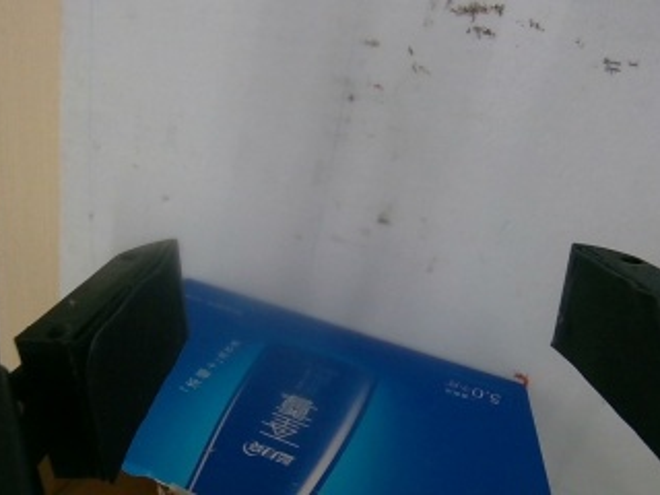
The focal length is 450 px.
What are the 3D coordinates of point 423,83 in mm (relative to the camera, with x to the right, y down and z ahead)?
(53, -93, 254)

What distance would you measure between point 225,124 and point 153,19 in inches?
3.16

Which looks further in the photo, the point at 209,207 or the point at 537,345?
the point at 209,207

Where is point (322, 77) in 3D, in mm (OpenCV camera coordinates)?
(-4, -101, 267)

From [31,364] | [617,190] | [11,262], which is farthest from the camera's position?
[11,262]

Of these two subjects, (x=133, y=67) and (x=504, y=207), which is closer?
(x=504, y=207)

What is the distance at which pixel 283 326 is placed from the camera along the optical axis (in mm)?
289

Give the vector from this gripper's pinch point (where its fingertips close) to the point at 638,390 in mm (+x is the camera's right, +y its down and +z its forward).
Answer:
(43, 17, -38)

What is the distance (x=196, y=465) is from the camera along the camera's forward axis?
173 mm

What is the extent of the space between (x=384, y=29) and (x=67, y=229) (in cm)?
27.7

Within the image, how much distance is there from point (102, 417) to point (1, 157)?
38.8 centimetres

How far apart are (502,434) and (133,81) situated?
312mm

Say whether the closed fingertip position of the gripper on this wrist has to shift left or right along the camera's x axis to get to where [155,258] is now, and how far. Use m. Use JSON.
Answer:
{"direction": "left", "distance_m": 0.043}

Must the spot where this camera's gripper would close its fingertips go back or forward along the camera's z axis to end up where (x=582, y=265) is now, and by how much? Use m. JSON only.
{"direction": "back", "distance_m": 0.027}

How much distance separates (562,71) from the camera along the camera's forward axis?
23.5cm

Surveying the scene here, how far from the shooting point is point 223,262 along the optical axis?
0.32 m

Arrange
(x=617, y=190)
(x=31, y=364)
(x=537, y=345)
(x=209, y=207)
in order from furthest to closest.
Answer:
(x=209, y=207) → (x=537, y=345) → (x=617, y=190) → (x=31, y=364)

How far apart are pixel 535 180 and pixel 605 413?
155mm

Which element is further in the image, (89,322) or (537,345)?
(537,345)

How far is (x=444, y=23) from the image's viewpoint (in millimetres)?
243

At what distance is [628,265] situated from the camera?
0.270ft

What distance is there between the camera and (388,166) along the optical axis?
0.888 feet

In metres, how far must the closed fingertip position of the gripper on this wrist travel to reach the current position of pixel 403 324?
0.19

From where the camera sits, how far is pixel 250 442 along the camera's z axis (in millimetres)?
190

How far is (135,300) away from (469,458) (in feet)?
0.62

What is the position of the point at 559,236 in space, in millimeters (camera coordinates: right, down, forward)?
(132, -7, 257)

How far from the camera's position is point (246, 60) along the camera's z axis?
0.904ft
